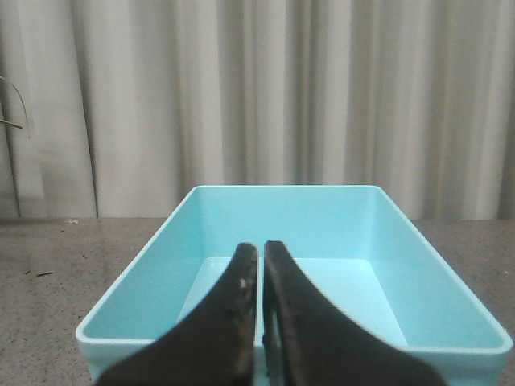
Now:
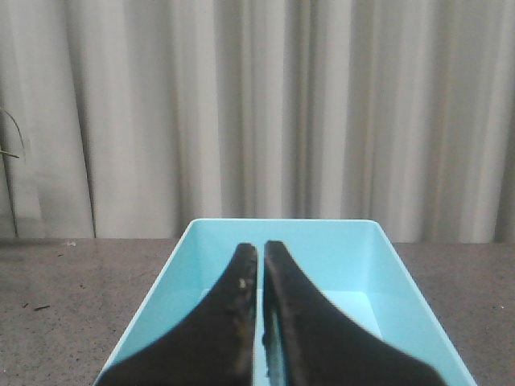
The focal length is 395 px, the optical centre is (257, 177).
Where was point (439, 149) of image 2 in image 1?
[441, 125]
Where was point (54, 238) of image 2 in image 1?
[57, 217]
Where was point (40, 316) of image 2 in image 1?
[42, 281]
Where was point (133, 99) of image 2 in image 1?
[137, 75]
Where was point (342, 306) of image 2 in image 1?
[344, 271]
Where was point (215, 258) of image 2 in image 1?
[217, 225]
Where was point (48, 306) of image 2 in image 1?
[50, 273]
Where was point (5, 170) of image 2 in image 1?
[9, 149]
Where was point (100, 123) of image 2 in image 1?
[103, 100]
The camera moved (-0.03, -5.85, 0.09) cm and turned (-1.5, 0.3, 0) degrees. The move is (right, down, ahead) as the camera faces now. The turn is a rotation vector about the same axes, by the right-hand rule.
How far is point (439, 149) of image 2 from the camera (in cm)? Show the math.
In image 1: (441, 125)
Lens distortion: small
Without the rotation = (441, 125) rotated by (1.5, -0.3, 0) degrees = (439, 115)
Parallax in y = 115 - 149 = -34 px
Pixels from centre = 115 - 177 = -62 px
Depth = (focal length * move down - pixels from centre * move ahead) / parallax = (395 * (-5.85) - (-62) * 0.09) / (-34) = (-2310.75 - (-5.58)) / (-34) = -2305.17 / (-34) = 67.8 cm
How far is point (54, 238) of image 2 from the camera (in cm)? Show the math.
In image 1: (57, 217)
Lens distortion: small
Without the rotation = (57, 217) rotated by (1.5, -0.3, 0) degrees = (55, 207)
Parallax in y = 207 - 238 = -31 px
Pixels from centre = 207 - 177 = 30 px
Depth = (focal length * move down - pixels from centre * move ahead) / parallax = (395 * (-5.85) - 30 * 0.09) / (-31) = (-2310.75 - 2.7) / (-31) = -2313.45 / (-31) = 74.6 cm
